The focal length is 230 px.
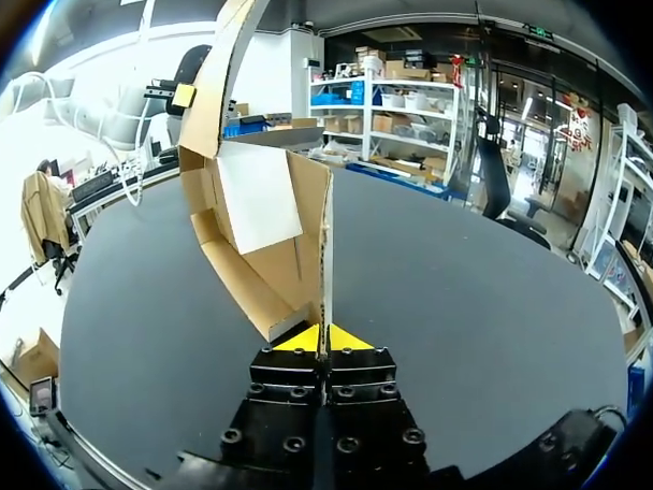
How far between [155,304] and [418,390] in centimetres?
25.6

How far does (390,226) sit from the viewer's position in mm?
331

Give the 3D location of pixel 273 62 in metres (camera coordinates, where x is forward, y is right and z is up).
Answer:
(2.676, -0.844, 2.913)

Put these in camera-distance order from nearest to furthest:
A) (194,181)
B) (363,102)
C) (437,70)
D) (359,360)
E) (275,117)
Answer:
1. (359,360)
2. (194,181)
3. (437,70)
4. (363,102)
5. (275,117)

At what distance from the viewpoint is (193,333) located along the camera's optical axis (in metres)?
0.162

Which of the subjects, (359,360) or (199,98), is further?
(199,98)

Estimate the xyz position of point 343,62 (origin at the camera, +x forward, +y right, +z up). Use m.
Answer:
(2.670, 0.261, 2.828)

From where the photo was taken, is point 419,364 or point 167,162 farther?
point 167,162

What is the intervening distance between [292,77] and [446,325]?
3902 millimetres

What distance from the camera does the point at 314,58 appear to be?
2807mm

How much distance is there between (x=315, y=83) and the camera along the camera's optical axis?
2.839m

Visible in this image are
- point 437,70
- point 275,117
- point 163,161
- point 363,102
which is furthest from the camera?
point 275,117

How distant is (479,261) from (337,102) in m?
3.300

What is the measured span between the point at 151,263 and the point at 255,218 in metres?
0.244

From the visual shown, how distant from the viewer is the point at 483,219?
1.229ft

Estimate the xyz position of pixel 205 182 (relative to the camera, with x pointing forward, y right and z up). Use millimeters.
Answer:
(264, -162, 85)

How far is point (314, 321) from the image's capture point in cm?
17.0

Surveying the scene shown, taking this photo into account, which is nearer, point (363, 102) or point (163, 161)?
point (163, 161)

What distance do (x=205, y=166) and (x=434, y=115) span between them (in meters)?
2.461

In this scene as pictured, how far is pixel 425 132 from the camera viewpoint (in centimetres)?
215.9

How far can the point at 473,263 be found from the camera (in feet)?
0.828

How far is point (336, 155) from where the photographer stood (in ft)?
9.738

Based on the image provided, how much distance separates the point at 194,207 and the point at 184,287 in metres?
0.121
